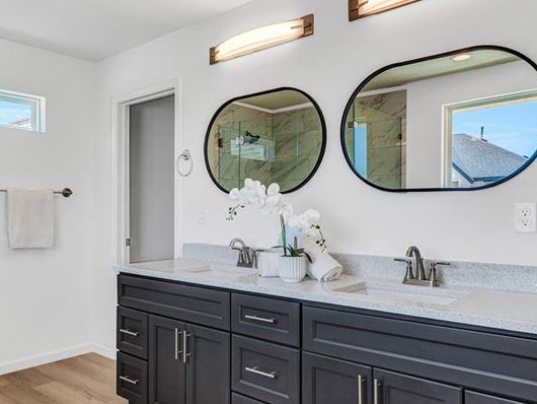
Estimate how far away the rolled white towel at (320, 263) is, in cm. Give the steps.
Opposite edges: (303, 240), (339, 276)
Physical size ~ 25.5 cm
Size in the image = sqrt((339 - 303)**2 + (276 - 240)**2) = 51 px
Focal length ~ 460 px
Distance from the camera = focal length * physical size / size in the image = 460 * 25.5 / 51 = 230.0 cm
